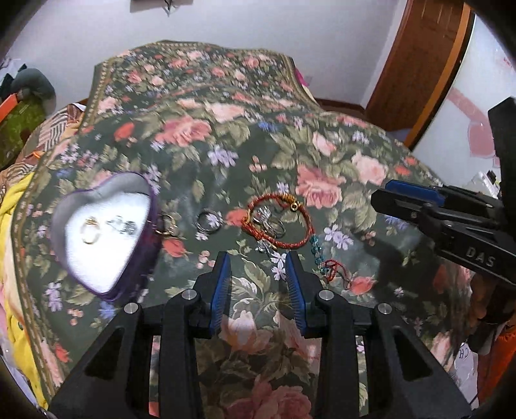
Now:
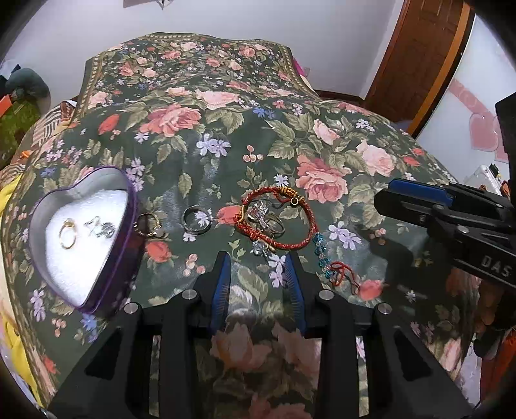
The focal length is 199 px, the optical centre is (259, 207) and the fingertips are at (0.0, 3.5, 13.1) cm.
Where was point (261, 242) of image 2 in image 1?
[265, 241]
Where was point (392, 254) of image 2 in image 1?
[382, 254]
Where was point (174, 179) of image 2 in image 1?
[188, 185]
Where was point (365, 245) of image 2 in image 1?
[357, 246]
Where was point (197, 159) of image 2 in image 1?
[209, 167]
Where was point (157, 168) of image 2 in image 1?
[172, 175]
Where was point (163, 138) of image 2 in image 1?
[177, 147]
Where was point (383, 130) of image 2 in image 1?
[378, 141]
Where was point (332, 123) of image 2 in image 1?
[330, 135]
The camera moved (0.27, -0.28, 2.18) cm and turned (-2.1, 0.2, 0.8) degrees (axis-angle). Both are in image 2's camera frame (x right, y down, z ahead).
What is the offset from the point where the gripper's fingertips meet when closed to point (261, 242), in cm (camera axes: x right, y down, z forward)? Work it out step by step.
In image 1: (265, 241)
Lens distortion: small
Without the rotation = (265, 241) rotated by (2.1, -0.2, -0.8) degrees = (265, 233)
Shift in y = 233 - 242 = -9 px, too small to triangulate
Depth by eye: about 13.7 cm
Right of the camera = (x - centre x) * depth / focal length = (261 - 259) * 13.7 / 199 = 0.1 cm
Down from the camera = (y - centre y) * depth / focal length = (242 - 207) * 13.7 / 199 = 2.4 cm
Offset = (right, down, depth) - fingertips = (0.1, 2.4, 13.7) - (0.0, 3.5, 13.1) = (0.1, -1.1, 0.6) cm
Would the fingertips close on that exact spot? maybe
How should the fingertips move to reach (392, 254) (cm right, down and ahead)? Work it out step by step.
In image 1: (382, 254)
Lens distortion: too large to triangulate
Depth by eye: about 12.8 cm
Right of the camera: about 10.5 cm
Down from the camera: about 3.7 cm
Offset = (right, down, depth) - fingertips = (10.5, 3.7, 12.8) - (0.0, 3.5, 13.1) = (10.5, 0.2, -0.3) cm
Would the fingertips close on that exact spot? no
